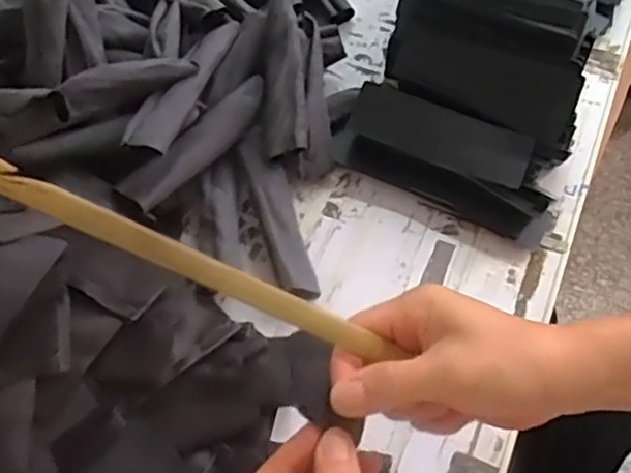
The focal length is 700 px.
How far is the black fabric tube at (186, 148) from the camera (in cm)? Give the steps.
Edges: (125, 198), (263, 83)
Real span ≈ 14.7 cm
Apparent span = √((263 - 125)² + (198 - 83)²) = 180 px
Distance = focal length × real span / apparent span = 700 × 14.7 / 180 = 57.2 cm
